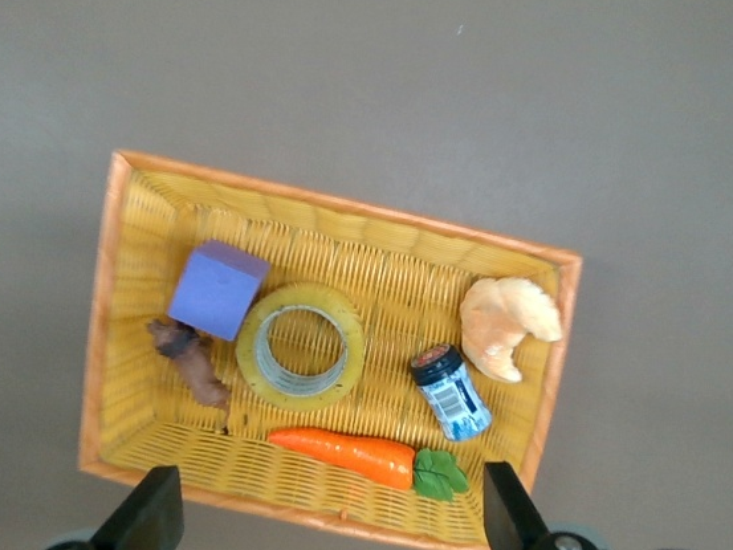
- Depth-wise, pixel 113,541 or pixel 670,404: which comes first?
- Pixel 113,541.
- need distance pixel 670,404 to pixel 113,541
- 51.0 centimetres.
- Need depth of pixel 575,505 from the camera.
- 49.4 centimetres.
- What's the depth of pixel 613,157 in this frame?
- 45.7 centimetres.
